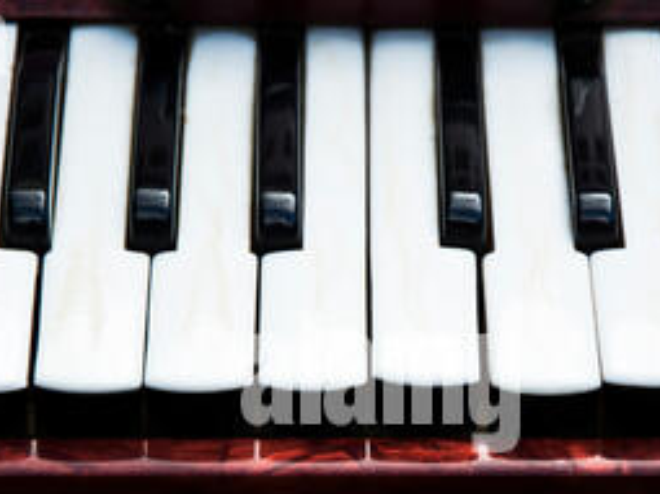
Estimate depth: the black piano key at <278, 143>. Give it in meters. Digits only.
0.302
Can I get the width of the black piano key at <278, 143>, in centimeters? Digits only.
0.8
